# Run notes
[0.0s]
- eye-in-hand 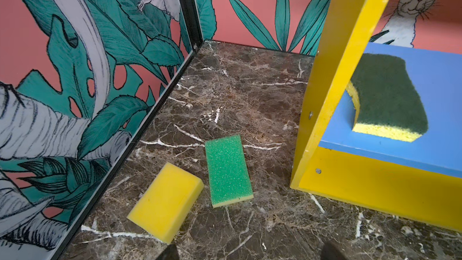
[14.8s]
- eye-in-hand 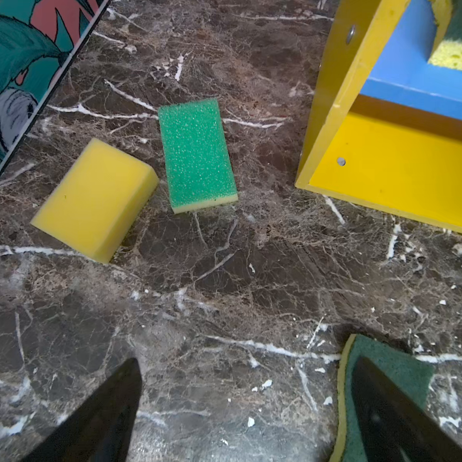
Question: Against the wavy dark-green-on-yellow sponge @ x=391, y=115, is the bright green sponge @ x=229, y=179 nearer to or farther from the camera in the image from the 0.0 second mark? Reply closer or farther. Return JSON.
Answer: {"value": "farther"}

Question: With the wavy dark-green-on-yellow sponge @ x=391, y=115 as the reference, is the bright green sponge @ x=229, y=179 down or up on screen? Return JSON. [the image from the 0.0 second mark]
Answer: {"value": "down"}

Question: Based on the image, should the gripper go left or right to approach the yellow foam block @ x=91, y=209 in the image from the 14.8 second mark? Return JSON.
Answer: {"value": "left"}

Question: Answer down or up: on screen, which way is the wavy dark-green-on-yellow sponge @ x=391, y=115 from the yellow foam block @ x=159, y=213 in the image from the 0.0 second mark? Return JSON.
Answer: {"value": "up"}

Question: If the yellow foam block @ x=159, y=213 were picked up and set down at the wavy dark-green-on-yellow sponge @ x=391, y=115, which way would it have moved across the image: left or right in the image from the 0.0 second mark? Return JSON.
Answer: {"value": "right"}

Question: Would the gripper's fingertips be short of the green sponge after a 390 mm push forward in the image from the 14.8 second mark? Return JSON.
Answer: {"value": false}

